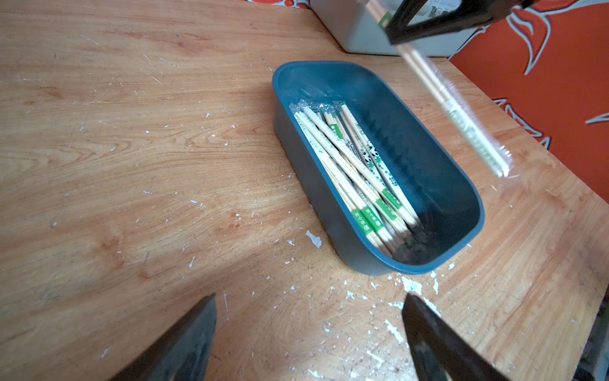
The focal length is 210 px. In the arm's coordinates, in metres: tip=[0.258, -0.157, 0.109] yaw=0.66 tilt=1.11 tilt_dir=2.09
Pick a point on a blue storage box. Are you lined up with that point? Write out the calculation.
Blue storage box: at (441, 192)
Where the gripper would land, going straight down: (274, 324)
Error right in the image ≈ 0.184 m
Error up in the image ≈ 0.127 m
Image right, in the arm's axes = (cos(yaw), sin(yaw)) = (cos(0.66), sin(0.66)) = (0.790, 0.613)
Image up, in the arm's axes = (-sin(yaw), cos(yaw)) = (-0.613, 0.790)
Move = error right · image right + error up · image up = 0.184 · (0.790, 0.613) + 0.127 · (-0.613, 0.790) = (0.068, 0.213) m
New position = tip + move = (0.258, -0.157) + (0.068, 0.213) = (0.326, 0.056) m
Length of the move = √(0.068² + 0.213²) = 0.224 m
Lined up (within 0.02 m)? 0.224 ≥ 0.02, so no
